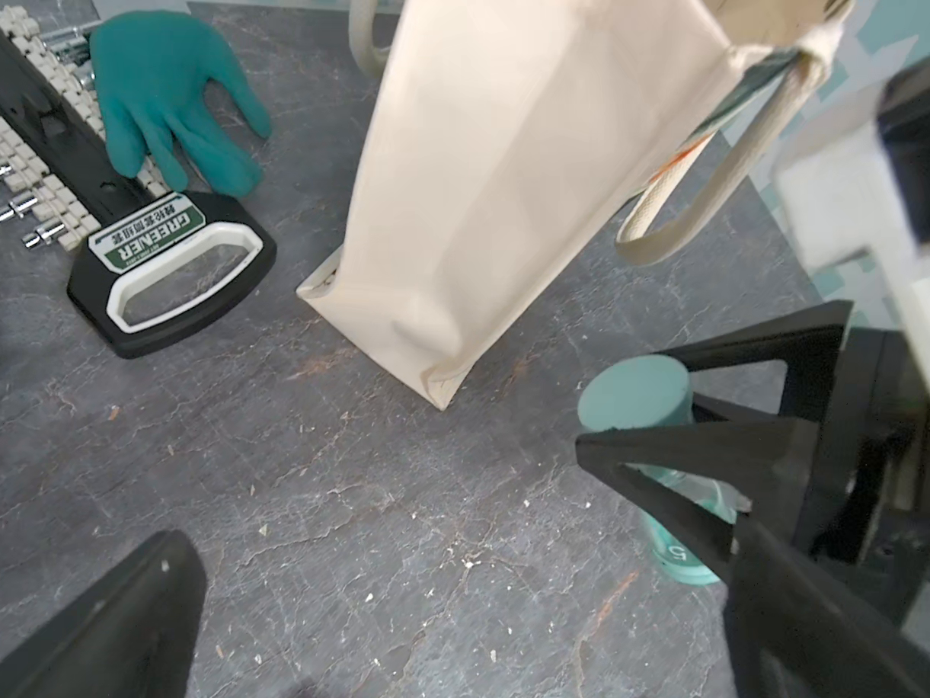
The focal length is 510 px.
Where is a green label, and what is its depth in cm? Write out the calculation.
Position in the image: (173, 218)
Endpoints: (100, 258), (196, 207)
Size in pixels = √((196 - 100)² + (258 - 207)²) = 109 px
True size ≈ 6.8 cm
Depth = focal length × true size / size in pixels = 510 × 6.8 / 109 = 31.8 cm
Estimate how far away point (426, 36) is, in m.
0.185
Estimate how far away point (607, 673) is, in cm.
35.7
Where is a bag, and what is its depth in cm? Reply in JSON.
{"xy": [558, 97], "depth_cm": 18.0}
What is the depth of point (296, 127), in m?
0.419
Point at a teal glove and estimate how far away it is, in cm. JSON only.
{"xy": [158, 52], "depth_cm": 34.7}
